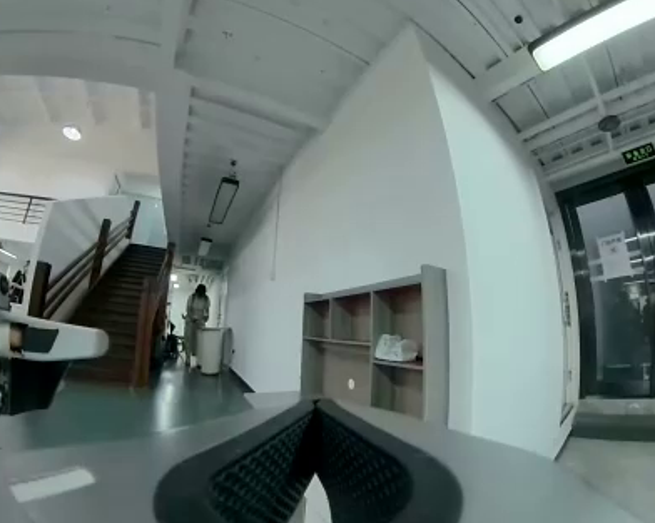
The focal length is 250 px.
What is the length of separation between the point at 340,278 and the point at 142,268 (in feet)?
16.712

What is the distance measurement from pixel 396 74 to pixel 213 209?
2.490m

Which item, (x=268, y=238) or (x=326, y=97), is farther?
(x=268, y=238)

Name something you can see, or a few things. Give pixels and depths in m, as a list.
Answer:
- tissue pack [395,348]: 0.856 m

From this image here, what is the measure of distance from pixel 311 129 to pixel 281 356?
6.690ft

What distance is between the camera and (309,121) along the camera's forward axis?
1866 millimetres

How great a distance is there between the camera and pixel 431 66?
1103 millimetres

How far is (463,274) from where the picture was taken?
2.574ft

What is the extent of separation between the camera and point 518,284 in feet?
3.324

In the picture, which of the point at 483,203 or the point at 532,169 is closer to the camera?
the point at 483,203

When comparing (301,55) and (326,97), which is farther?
(326,97)

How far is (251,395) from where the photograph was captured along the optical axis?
1232 mm

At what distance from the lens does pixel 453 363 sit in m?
0.744

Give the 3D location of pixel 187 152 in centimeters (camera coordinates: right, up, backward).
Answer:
(-149.4, 119.2, -242.4)

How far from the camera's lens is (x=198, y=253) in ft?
17.725

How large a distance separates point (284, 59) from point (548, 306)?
2398 mm

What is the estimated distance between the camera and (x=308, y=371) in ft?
4.586

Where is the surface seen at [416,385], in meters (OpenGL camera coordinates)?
(0.341, -0.464, -0.861)
